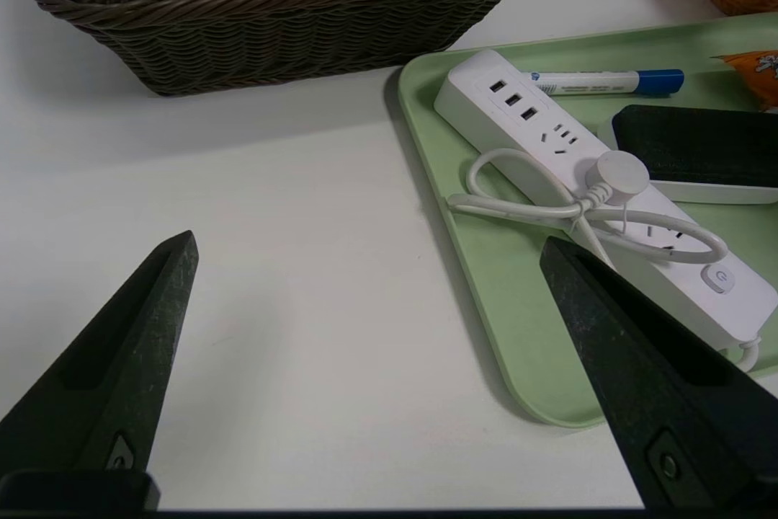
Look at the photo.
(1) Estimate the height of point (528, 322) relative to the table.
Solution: It's 0.0 inches up.
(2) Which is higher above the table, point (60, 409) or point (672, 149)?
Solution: It's point (60, 409).
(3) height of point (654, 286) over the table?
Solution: Its height is 0.9 inches.
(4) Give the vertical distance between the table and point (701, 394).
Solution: Its height is 7.4 inches.
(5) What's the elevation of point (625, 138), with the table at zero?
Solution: Its height is 1.3 inches.
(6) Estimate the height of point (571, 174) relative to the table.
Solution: It's 1.3 inches up.
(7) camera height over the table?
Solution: It's 10.1 inches up.
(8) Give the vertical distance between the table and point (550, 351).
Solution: It's 0.0 inches up.
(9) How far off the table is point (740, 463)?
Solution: It's 7.6 inches up.
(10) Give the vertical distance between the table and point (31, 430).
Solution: It's 7.2 inches up.
